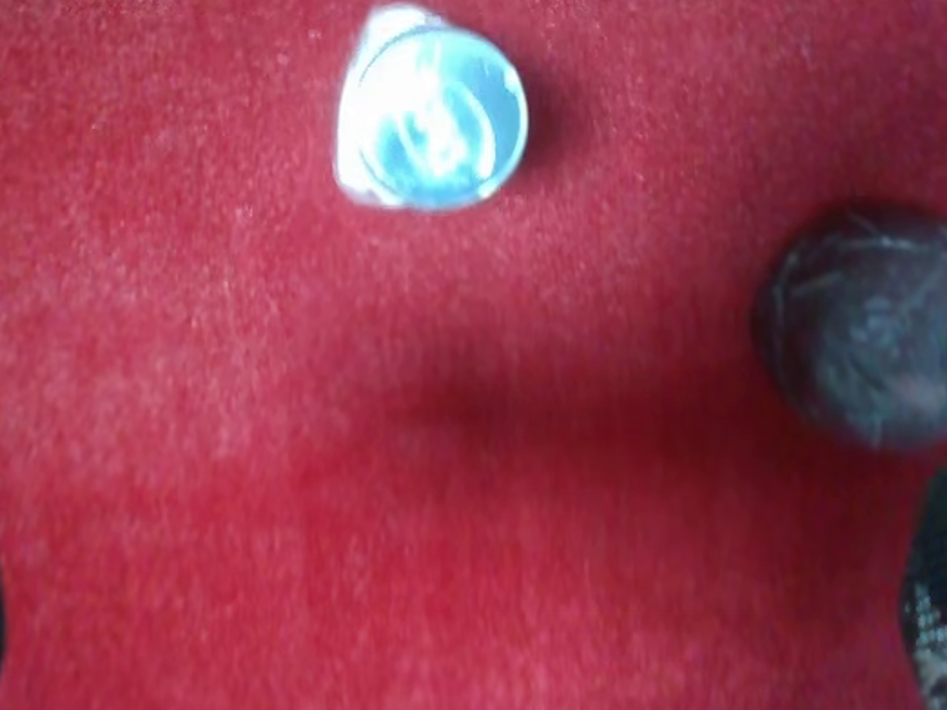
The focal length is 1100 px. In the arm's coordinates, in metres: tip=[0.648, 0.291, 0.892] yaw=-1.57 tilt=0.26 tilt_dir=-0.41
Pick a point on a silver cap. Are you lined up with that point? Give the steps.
Silver cap: pixel (434, 129)
Spot straight below the gripper: (367, 293)
Offset right in the image: about 0.008 m
Offset up in the image: about 0.044 m
Image right, in the arm's axes = (cos(yaw), sin(yaw)) = (cos(-1.57), sin(-1.57)) = (0.001, -1.000)
Image up, in the arm's axes = (-sin(yaw), cos(yaw)) = (1.000, 0.001)
Move = offset right * image right + offset up * image up = 0.008 * (0.001, -1.000) + 0.044 * (1.000, 0.001) = (0.044, -0.008) m
New position = tip + move = (0.648, 0.291) + (0.044, -0.008) = (0.692, 0.283) m
Distance to move = sqrt(0.044^2 + (-0.008)^2) = 0.045 m
Lined up (within 0.02 m)? 0.045 >= 0.02, so no
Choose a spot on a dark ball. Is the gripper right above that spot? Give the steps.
Dark ball: pixel (877, 327)
Spot straight below the gripper: (367, 293)
Offset right in the image: about 0.109 m
Offset up in the image: about -0.002 m
Image right, in the arm's axes = (cos(yaw), sin(yaw)) = (cos(-1.57), sin(-1.57)) = (0.001, -1.000)
Image up, in the arm's axes = (-sin(yaw), cos(yaw)) = (1.000, 0.001)
Move = offset right * image right + offset up * image up = 0.109 * (0.001, -1.000) + (-0.002) * (1.000, 0.001) = (-0.002, -0.109) m
New position = tip + move = (0.648, 0.291) + (-0.002, -0.109) = (0.646, 0.182) m
Distance to move = sqrt((-0.002)^2 + (-0.109)^2) = 0.109 m
Lined up (within 0.02 m)? 0.109 >= 0.02, so no
